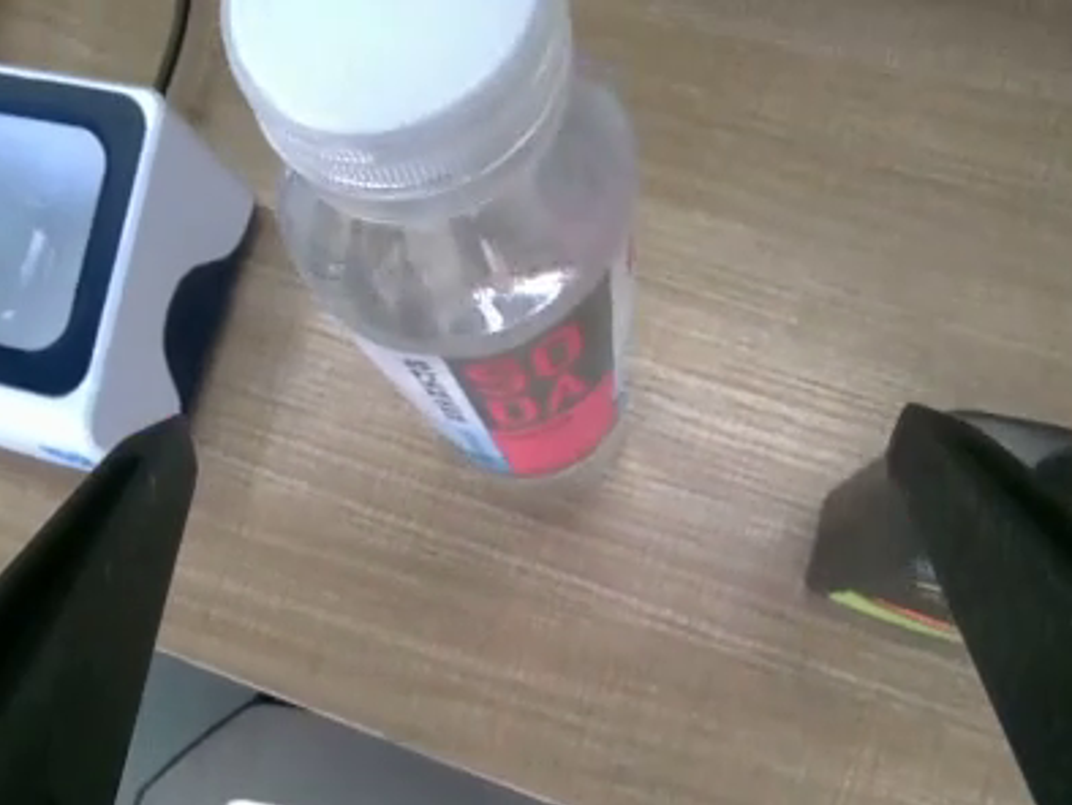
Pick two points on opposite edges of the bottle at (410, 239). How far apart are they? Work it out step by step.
Physical size: about 5.0 cm
Opposite edges: (287, 239), (627, 239)
Size in the image = 627 - 287 = 340 px
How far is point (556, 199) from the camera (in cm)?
11.5
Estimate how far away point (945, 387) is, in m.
0.266
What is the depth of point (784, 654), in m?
0.263
